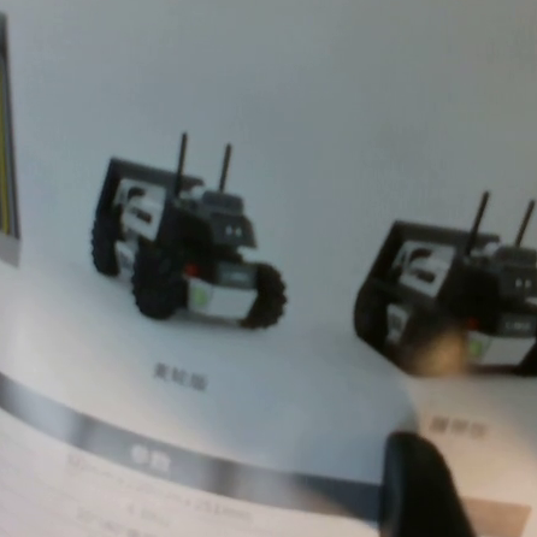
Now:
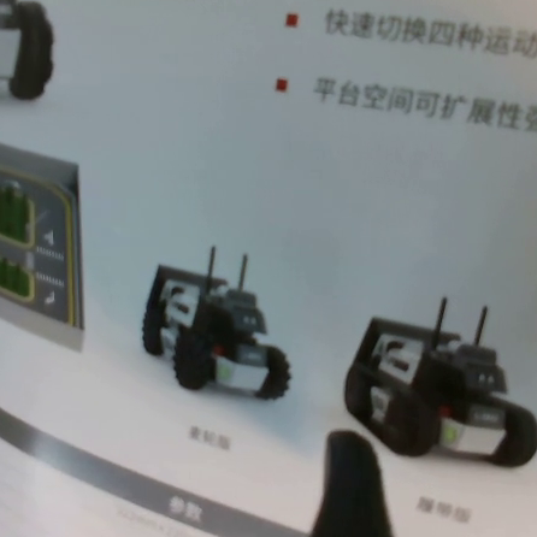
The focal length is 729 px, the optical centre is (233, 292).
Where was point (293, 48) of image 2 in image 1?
out of view
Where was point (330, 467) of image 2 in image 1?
on the gripper
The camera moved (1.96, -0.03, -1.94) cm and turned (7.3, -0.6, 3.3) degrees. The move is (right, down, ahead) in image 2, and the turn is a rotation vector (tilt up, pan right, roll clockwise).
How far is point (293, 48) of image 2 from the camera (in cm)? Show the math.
In image 1: out of view, so can't triangulate
Estimated depth ≈ 12.5 cm
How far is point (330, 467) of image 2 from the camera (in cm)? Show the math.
In image 1: it moves with the camera, so can't triangulate
Estimated depth ≈ 10.1 cm
